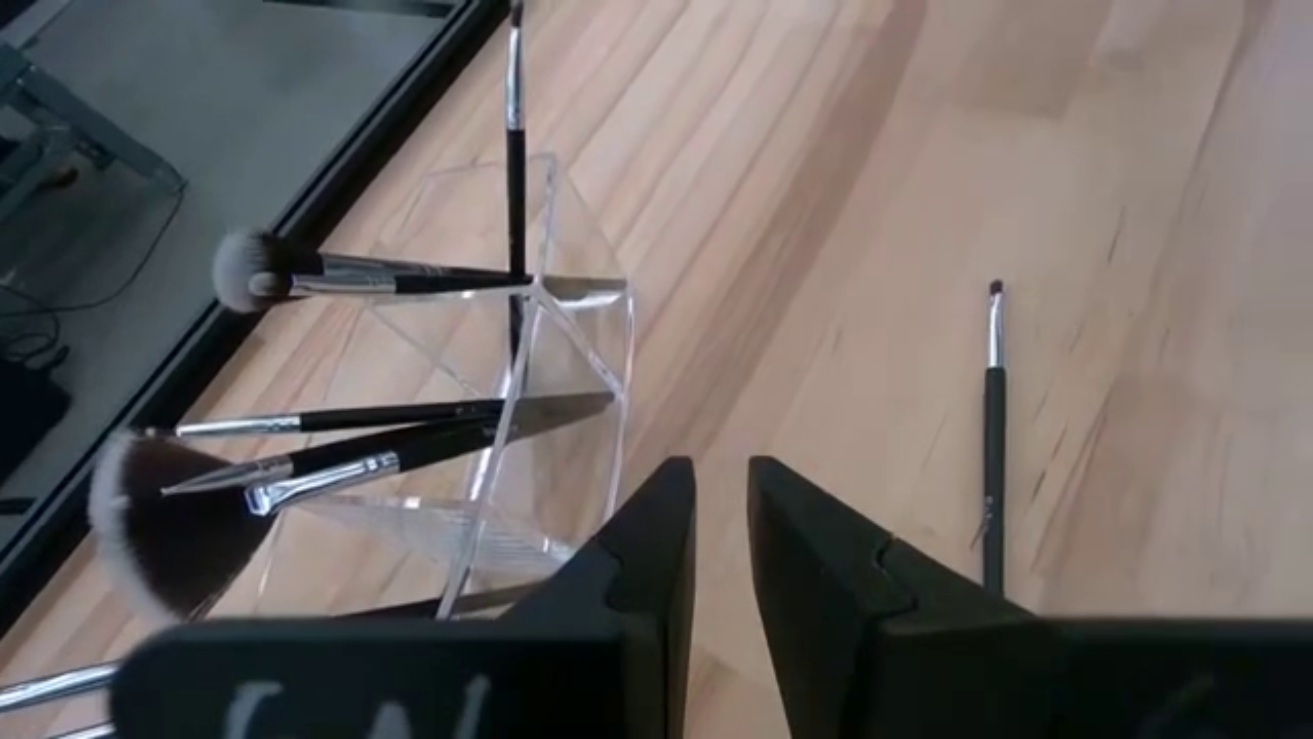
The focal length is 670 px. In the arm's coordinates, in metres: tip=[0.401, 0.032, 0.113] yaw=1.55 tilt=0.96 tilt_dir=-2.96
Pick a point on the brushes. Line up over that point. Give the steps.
Brushes: at (347, 265)
Where the gripper would land: (806, 641)
Error right in the image ~ -0.111 m
Error up in the image ~ 0.091 m
Image right, in the arm's axes = (cos(yaw), sin(yaw)) = (cos(1.55), sin(1.55)) = (0.021, 1.000)
Image up, in the arm's axes = (-sin(yaw), cos(yaw)) = (-1.000, 0.021)
Move = error right * image right + error up * image up = -0.111 * (0.021, 1.000) + 0.091 * (-1.000, 0.021) = (-0.093, -0.109) m
Target = tip + move = (0.401, 0.032) + (-0.093, -0.109) = (0.308, -0.077) m
Length of the move = sqrt((-0.093)**2 + (-0.109)**2) = 0.143 m
Lined up already (within 0.02 m)? 0.143 >= 0.02, so no
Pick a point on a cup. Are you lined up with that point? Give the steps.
Cup: at (554, 419)
Where the gripper would land: (806, 641)
Error right in the image ~ -0.076 m
Error up in the image ~ 0.073 m
Image right, in the arm's axes = (cos(yaw), sin(yaw)) = (cos(1.55), sin(1.55)) = (0.021, 1.000)
Image up, in the arm's axes = (-sin(yaw), cos(yaw)) = (-1.000, 0.021)
Move = error right * image right + error up * image up = -0.076 * (0.021, 1.000) + 0.073 * (-1.000, 0.021) = (-0.075, -0.074) m
Target = tip + move = (0.401, 0.032) + (-0.075, -0.074) = (0.326, -0.042) m
Length of the move = sqrt((-0.075)**2 + (-0.074)**2) = 0.105 m
Lined up (within 0.02 m)? 0.105 >= 0.02, so no
